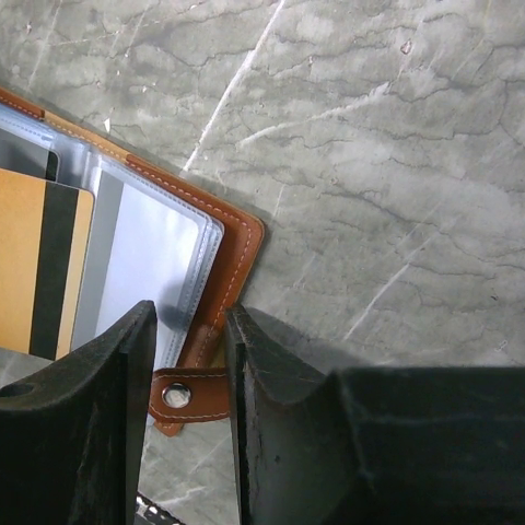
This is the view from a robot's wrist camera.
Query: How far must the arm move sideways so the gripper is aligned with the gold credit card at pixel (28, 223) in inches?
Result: 2.6 inches left.
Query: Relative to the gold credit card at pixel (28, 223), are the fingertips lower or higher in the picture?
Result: Lower.
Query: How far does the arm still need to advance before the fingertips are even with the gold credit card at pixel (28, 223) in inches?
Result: Approximately 1.4 inches.
